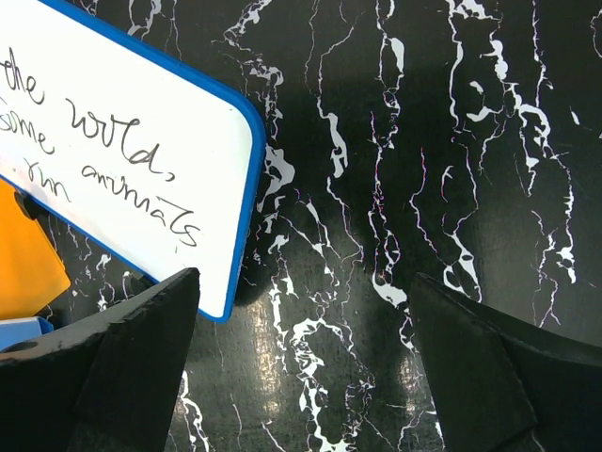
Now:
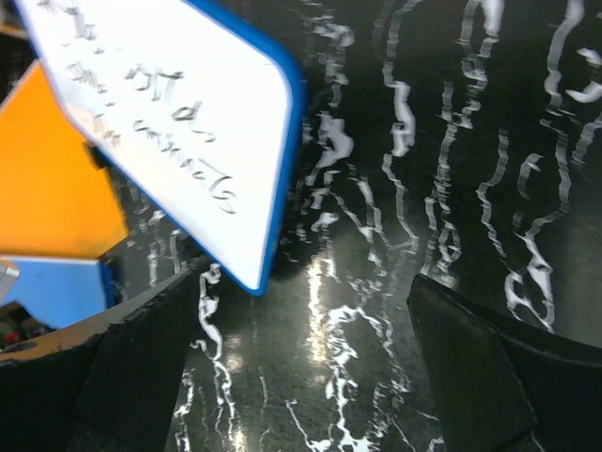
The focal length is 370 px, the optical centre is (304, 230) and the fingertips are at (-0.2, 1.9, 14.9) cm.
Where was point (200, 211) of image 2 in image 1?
[159, 247]
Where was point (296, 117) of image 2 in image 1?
[258, 151]
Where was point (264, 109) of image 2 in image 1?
[227, 147]
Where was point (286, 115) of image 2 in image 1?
[250, 151]
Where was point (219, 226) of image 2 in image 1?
[181, 260]
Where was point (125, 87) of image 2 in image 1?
[73, 134]
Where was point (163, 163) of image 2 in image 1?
[117, 205]
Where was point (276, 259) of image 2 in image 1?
[238, 285]
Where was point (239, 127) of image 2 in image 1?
[201, 165]
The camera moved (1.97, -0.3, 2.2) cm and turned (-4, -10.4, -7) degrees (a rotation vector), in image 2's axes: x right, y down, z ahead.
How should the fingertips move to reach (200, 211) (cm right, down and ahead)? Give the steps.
In image 1: (159, 247)
Lens distortion: small
Without the rotation = (159, 247) rotated by (4, 10.4, 7) degrees = (232, 208)
Disparity in x = 232 − 200 = 32 px
Pixels from centre = 232 − 304 = -72 px
Depth = (focal length × move right − pixels from centre × move ahead) ÷ disparity = (370 × 1.97 − (-72) × 2.2) ÷ 32 = (728.9 − (-158.4)) ÷ 32 = 887.3 ÷ 32 = 27.7 cm
Right of the camera = (x − centre x) × depth ÷ focal length = (200 − 304) × 27.7 ÷ 370 = -7.8 cm
Down from the camera = (y − centre y) × depth ÷ focal length = (211 − 230) × 27.7 ÷ 370 = -1.4 cm
From the fingertips = (right, down, depth) − fingertips = (-7.8, -1.4, 27.7) − (-0.2, 1.9, 14.9) = (-7.6, -3.3, 12.8) cm
Would closing now pinch that exact spot? no
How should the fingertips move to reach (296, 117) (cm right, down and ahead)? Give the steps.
In image 1: (258, 151)
Lens distortion: small
Without the rotation = (258, 151) rotated by (4, 10.4, 7) degrees = (337, 123)
Disparity in x = 337 − 296 = 41 px
Pixels from centre = 337 − 304 = 33 px
Depth = (focal length × move right − pixels from centre × move ahead) ÷ disparity = (370 × 1.97 − 33 × 2.2) ÷ 41 = (728.9 − 72.6) ÷ 41 = 656.3 ÷ 41 = 16.0 cm
Right of the camera = (x − centre x) × depth ÷ focal length = (296 − 304) × 16.0 ÷ 370 = -0.3 cm
Down from the camera = (y − centre y) × depth ÷ focal length = (117 − 230) × 16.0 ÷ 370 = -4.9 cm
From the fingertips = (right, down, depth) − fingertips = (-0.3, -4.9, 16.0) − (-0.2, 1.9, 14.9) = (-0.1, -6.8, 1.1) cm
Would closing now pinch that exact spot? no
